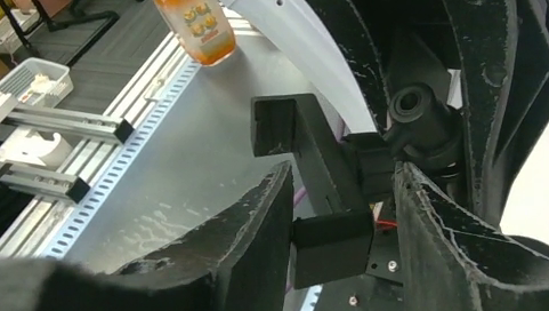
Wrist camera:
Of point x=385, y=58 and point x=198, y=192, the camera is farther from point x=198, y=192.
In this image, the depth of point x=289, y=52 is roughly 42.3 centimeters.
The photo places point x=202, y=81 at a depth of 81.1 centimeters.
